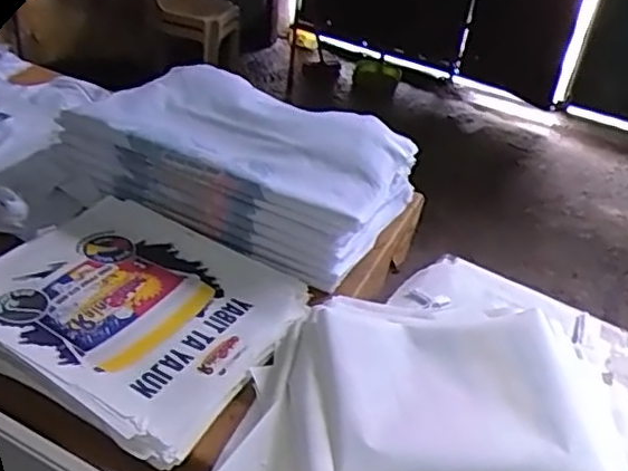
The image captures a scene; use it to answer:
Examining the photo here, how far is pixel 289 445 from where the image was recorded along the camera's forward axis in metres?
0.822

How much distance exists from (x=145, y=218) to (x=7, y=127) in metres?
0.465

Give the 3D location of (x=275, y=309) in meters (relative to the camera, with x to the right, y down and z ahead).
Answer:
(-0.056, 0.108, 1.038)

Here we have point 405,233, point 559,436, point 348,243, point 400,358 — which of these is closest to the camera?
point 559,436

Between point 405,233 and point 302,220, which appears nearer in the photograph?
point 302,220

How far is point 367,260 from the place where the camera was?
3.908 feet

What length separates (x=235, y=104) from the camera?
4.251 feet

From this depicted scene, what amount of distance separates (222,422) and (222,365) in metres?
0.074

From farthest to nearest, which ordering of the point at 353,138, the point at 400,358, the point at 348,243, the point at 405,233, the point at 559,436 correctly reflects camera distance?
the point at 405,233 > the point at 353,138 > the point at 348,243 > the point at 400,358 > the point at 559,436

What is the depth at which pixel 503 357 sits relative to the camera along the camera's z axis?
93.5 centimetres

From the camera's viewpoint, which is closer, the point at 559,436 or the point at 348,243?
the point at 559,436

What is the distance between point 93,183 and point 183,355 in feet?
1.528

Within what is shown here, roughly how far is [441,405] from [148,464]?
0.359 meters

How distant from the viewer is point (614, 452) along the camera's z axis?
33.53 inches

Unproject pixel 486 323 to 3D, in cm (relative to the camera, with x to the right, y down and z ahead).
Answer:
(24.4, 12.4, 100.3)

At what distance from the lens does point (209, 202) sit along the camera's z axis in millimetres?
1162

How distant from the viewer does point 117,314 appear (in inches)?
38.82

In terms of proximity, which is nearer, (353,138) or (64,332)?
(64,332)

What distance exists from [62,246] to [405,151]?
1.984ft

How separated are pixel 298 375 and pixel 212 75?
69.3cm

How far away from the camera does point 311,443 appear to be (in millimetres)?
812

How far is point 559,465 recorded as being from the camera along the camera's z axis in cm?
81.1

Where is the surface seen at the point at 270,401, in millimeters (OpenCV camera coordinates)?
(-55, 212, 911)
